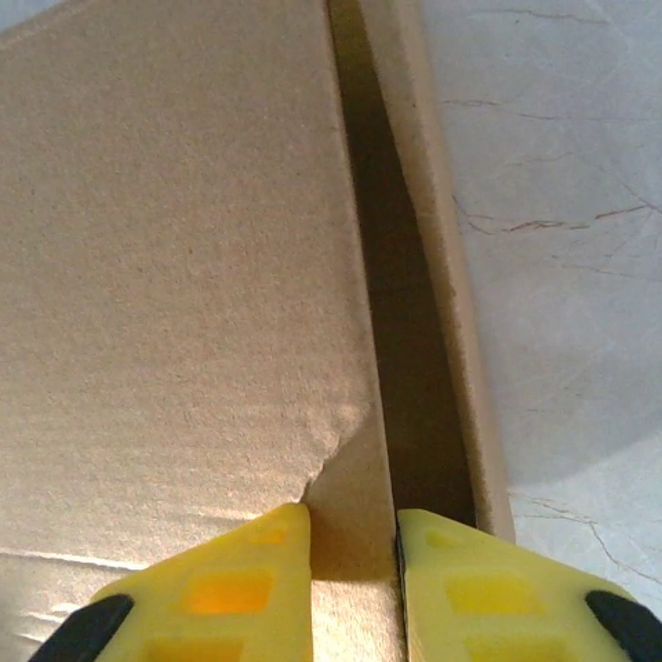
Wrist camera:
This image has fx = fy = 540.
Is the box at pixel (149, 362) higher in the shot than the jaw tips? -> Yes.
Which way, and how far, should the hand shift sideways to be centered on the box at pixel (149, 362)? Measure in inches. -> Left: 2.0 in.
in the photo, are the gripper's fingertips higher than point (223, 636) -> Yes.
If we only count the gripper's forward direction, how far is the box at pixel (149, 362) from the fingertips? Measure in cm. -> 4.6 cm.
